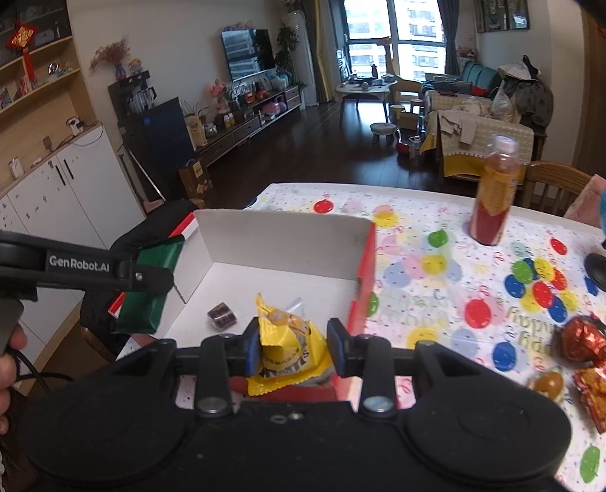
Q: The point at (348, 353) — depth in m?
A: Approximately 0.096 m.
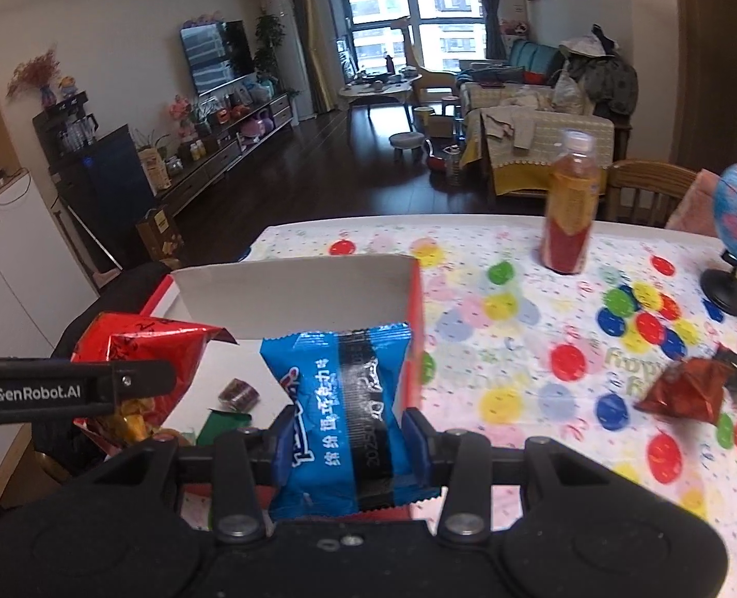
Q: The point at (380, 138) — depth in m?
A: Approximately 3.329 m.
